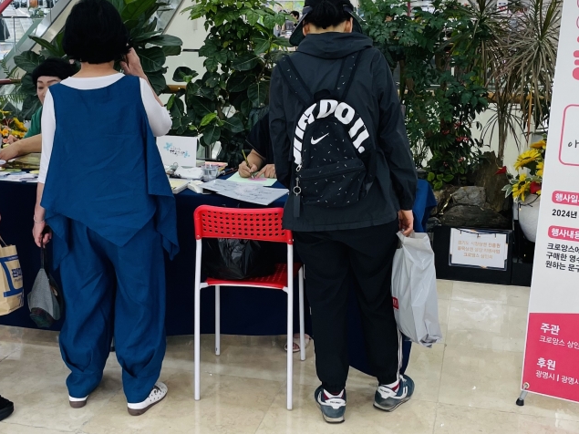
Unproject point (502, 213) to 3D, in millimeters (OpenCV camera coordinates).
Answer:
(1258, -24, 4601)

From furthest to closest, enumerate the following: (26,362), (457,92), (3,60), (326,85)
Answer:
(3,60), (457,92), (26,362), (326,85)

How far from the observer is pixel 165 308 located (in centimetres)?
327

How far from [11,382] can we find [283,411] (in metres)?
1.18

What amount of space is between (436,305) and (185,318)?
1.23m

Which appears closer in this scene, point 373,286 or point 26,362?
point 373,286

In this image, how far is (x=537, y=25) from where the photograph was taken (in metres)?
4.31

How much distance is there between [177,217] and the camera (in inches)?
129

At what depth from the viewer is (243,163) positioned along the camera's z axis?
3.31 m

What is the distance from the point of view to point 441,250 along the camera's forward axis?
457 cm

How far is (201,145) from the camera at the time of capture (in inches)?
164

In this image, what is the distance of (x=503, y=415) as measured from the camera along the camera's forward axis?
305 cm

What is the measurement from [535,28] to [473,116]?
2.03ft

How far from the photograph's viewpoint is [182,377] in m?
3.33

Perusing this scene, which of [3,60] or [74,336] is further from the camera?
[3,60]

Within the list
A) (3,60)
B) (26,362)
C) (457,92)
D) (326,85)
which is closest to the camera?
(326,85)

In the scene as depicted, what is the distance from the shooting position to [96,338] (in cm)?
300

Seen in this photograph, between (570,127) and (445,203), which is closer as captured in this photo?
(570,127)

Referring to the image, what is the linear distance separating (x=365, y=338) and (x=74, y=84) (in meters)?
1.45

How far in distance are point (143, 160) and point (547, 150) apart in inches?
58.3

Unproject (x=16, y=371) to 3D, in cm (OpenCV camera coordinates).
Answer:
(-120, 67, 339)

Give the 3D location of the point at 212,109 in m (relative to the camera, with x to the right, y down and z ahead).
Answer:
(-0.42, -0.59, 4.20)

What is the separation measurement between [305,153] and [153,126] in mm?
594
